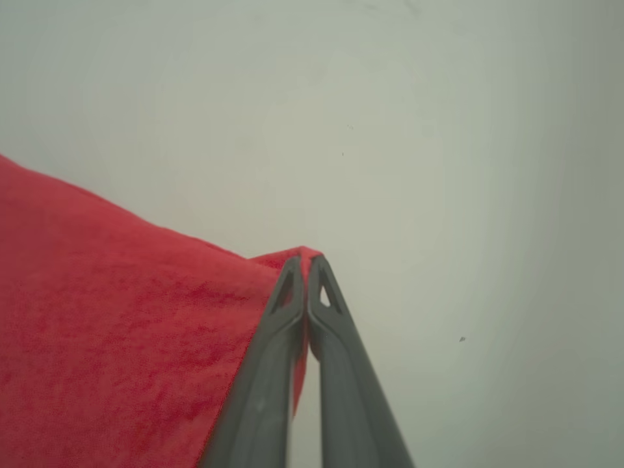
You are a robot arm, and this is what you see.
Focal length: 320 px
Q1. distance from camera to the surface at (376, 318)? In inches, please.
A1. Approximately 13.0 inches.

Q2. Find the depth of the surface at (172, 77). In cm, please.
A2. Approximately 29.3 centimetres.

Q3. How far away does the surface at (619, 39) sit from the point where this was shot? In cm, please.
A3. Approximately 31.0 centimetres.

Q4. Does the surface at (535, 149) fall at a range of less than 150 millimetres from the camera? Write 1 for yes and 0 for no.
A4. 0

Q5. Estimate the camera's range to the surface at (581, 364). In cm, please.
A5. Approximately 29.2 centimetres.

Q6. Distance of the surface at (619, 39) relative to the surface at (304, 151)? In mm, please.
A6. Approximately 334 millimetres.

